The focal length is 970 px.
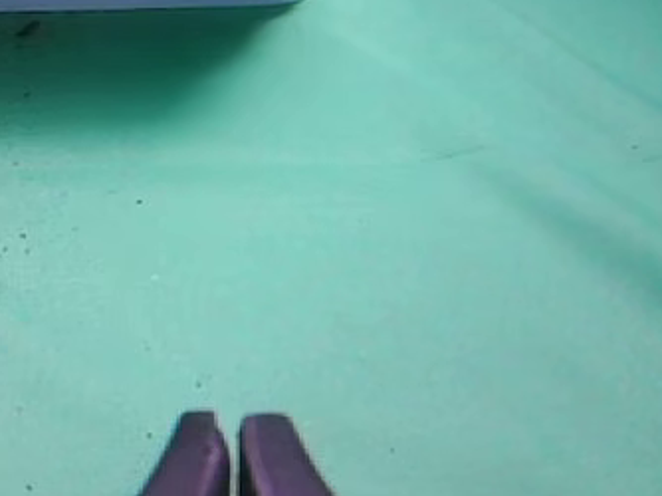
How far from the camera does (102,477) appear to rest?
10.76 inches

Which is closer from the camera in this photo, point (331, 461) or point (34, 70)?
point (331, 461)

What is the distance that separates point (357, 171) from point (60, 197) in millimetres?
116

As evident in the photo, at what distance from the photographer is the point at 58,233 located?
1.153 feet

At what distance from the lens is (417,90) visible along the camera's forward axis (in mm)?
425

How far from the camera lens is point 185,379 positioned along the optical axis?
30.0 cm

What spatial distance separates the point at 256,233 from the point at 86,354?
79 millimetres

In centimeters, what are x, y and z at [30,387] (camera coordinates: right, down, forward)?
(-9.3, 4.3, 29.6)

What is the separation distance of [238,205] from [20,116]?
0.117m

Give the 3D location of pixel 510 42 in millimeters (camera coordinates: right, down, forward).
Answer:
(82, -95, 454)

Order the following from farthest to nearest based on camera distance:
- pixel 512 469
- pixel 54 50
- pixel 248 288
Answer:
pixel 54 50 → pixel 248 288 → pixel 512 469

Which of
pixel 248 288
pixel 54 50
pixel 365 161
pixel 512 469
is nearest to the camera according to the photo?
pixel 512 469

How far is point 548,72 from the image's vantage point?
433 millimetres

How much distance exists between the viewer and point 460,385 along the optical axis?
30.0 cm

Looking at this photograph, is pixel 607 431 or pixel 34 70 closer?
pixel 607 431

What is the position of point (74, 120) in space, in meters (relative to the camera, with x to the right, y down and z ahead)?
(-0.111, -0.055, 0.409)

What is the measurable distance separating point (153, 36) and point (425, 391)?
24.8 cm

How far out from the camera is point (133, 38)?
463 millimetres

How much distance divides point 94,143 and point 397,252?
13.9cm

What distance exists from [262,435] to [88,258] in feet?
0.809

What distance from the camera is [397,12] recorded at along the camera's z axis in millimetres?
477

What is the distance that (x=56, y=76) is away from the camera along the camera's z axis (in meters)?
0.436

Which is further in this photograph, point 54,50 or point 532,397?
point 54,50
